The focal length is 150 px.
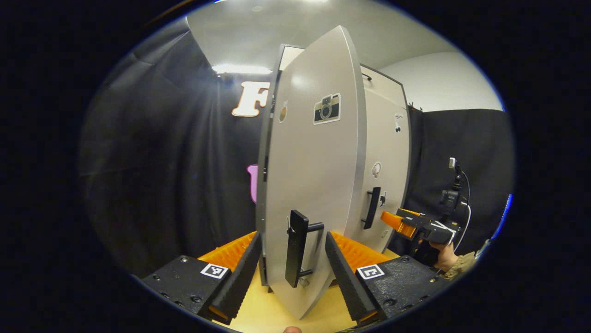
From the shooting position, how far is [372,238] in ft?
1.26

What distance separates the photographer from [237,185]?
2.733ft

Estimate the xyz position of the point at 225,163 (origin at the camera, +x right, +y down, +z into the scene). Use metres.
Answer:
(-0.414, -0.030, 0.807)

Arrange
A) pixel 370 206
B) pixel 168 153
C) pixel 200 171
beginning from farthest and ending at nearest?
pixel 200 171 > pixel 168 153 > pixel 370 206

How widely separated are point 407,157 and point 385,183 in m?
0.15

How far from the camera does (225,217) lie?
826 millimetres

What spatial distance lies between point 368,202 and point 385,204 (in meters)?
0.09

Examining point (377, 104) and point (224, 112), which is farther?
point (224, 112)

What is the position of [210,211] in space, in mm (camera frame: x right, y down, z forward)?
(-545, 310, 799)

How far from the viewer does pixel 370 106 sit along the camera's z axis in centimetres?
35.8

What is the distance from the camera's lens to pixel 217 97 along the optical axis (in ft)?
2.49

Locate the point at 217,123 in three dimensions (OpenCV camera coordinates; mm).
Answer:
(-477, -310, 774)

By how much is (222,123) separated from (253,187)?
483 mm

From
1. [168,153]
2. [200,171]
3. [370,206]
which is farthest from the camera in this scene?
[200,171]

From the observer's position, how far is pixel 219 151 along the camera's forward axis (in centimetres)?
79.2

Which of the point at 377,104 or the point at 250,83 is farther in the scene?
the point at 250,83

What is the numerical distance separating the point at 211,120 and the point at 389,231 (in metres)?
1.10

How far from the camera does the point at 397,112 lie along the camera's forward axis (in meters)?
0.39

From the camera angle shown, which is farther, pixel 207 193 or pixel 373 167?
pixel 207 193

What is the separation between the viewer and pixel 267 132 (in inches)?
13.59

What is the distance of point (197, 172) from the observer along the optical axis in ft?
2.27

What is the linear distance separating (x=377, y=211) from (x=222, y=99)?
1046 mm

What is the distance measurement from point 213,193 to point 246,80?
2.878 feet
